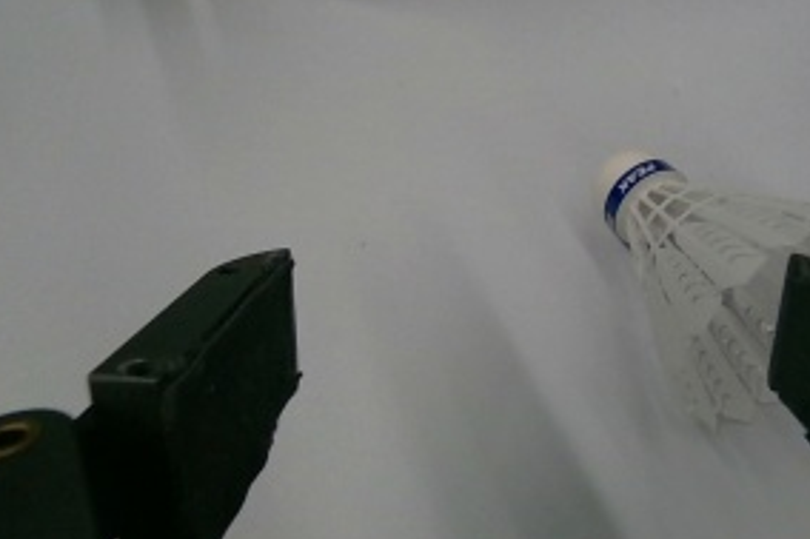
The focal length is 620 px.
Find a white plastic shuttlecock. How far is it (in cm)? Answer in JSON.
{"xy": [711, 240], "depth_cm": 13.9}
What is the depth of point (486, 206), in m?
0.209
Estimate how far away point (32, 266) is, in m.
0.217
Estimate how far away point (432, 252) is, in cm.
20.1
